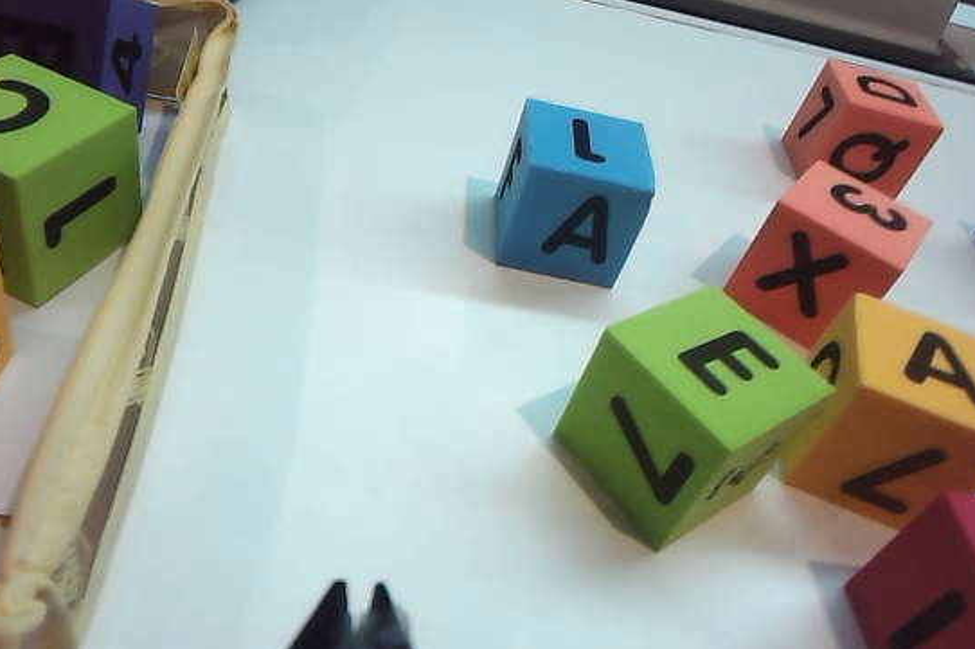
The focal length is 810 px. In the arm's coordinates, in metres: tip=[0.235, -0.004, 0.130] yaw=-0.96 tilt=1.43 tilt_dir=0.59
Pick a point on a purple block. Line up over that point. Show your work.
Purple block: pixel (87, 33)
Going straight down, the gripper lands: below the picture
Gap right in the picture ≈ -0.110 m
Gap up in the picture ≈ 0.226 m
Picture right, in the arm's axes = (cos(yaw), sin(yaw)) = (cos(-0.96), sin(-0.96)) = (0.574, -0.819)
Picture up, in the arm's axes = (-sin(yaw), cos(yaw)) = (0.819, 0.574)
Move = gap right × picture right + gap up × picture up = -0.110 × (0.574, -0.819) + 0.226 × (0.819, 0.574) = (0.122, 0.220) m
Goal = tip + move = (0.235, -0.004) + (0.122, 0.220) = (0.357, 0.216) m
Length of the move = √(0.122² + 0.220²) = 0.252 m
Lined up already (within 0.02 m)? 0.252 ≥ 0.02, so no
